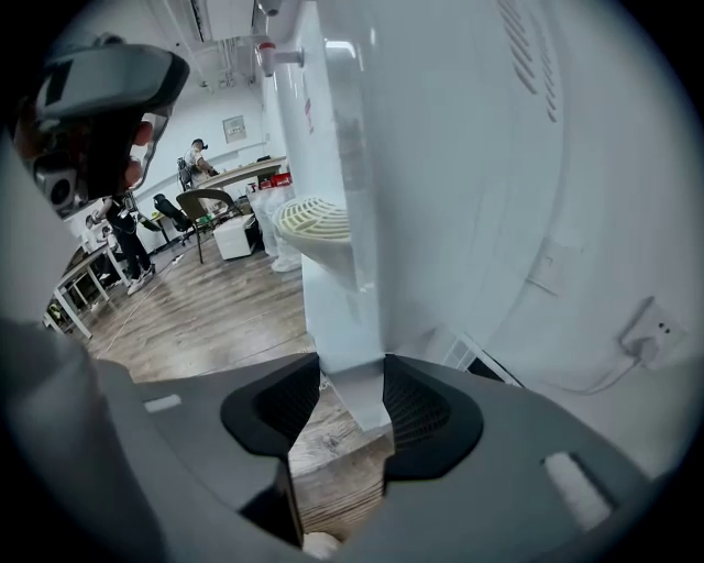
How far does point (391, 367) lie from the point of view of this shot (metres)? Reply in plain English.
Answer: Relative to the camera, point (391, 367) sits at a depth of 0.09 m.
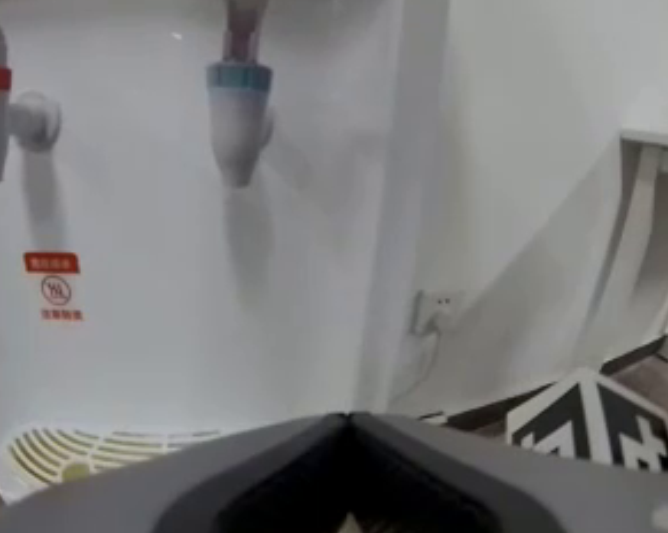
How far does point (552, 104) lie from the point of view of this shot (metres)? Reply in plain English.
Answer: Relative to the camera, point (552, 104) sits at a depth of 0.51 m.
